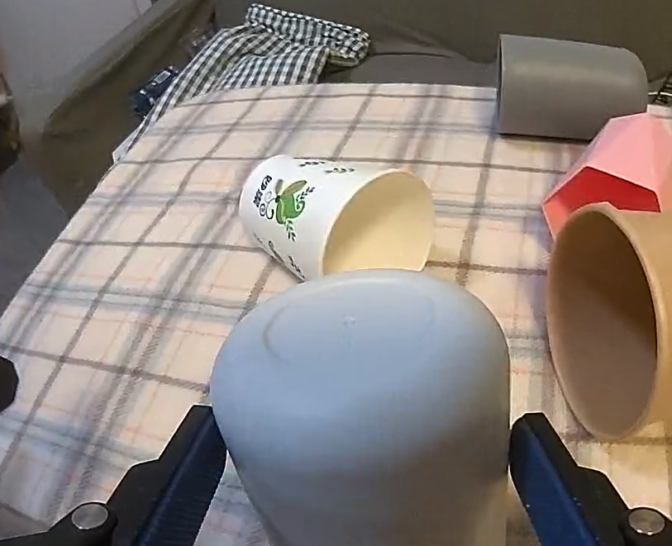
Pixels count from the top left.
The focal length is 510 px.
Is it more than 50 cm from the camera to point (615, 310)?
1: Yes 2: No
2
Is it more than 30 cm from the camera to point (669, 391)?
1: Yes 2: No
2
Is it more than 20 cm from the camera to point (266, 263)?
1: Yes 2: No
1
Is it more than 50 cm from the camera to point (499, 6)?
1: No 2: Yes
2
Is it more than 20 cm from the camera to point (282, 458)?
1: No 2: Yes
1
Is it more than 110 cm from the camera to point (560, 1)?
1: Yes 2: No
2
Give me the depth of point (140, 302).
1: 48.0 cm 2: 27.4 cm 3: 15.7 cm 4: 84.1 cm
2
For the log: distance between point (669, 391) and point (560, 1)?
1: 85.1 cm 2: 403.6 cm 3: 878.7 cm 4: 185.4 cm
1
